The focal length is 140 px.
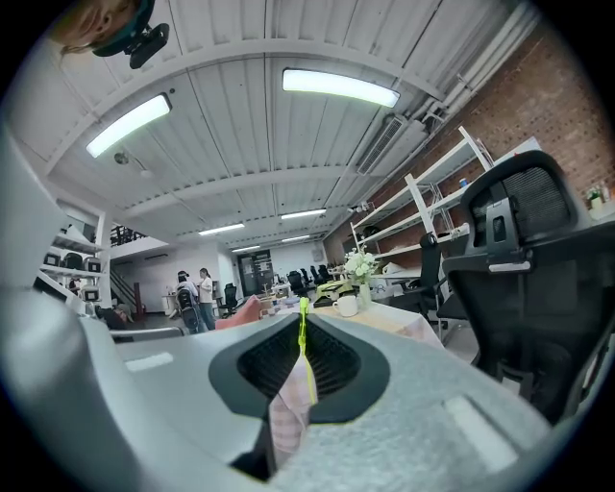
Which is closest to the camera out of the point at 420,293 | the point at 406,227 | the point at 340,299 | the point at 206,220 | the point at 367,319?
the point at 367,319

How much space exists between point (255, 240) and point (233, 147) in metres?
3.899

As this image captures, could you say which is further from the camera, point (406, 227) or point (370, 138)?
point (406, 227)

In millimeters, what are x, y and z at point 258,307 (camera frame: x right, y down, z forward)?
(-549, 773, 1623)

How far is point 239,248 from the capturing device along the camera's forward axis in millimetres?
5156

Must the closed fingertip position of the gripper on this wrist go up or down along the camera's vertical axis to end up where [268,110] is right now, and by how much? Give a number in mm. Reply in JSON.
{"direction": "up", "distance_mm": 1622}

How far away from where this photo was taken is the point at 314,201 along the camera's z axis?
13.221 feet

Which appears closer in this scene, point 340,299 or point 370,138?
point 340,299

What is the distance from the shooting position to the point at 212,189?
221.3cm

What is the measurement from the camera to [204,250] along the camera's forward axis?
15.219 feet

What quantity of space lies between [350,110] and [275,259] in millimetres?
4906

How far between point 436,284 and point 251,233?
5238mm

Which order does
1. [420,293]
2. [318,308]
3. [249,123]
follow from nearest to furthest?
[318,308]
[420,293]
[249,123]

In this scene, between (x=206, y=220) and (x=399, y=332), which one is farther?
(x=206, y=220)

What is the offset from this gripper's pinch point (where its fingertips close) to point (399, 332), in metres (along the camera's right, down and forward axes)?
(0.337, 0.258, 0.301)

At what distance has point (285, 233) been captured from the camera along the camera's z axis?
17.554 ft

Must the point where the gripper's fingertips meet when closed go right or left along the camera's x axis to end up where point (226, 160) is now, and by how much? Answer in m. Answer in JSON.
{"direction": "left", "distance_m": 1.216}

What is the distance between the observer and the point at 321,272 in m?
5.080

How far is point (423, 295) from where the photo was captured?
3.845ft

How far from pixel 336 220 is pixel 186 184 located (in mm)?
4736

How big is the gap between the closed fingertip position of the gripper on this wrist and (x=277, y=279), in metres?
5.279

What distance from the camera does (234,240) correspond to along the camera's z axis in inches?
201.14

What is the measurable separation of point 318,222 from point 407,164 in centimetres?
349.4

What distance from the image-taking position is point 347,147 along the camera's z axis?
86.88 inches

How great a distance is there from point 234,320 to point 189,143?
2299 mm

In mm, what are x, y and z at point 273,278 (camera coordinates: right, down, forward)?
(-1159, 1312, 5235)

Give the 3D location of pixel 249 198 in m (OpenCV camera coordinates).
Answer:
(-1.263, -1.017, 3.129)
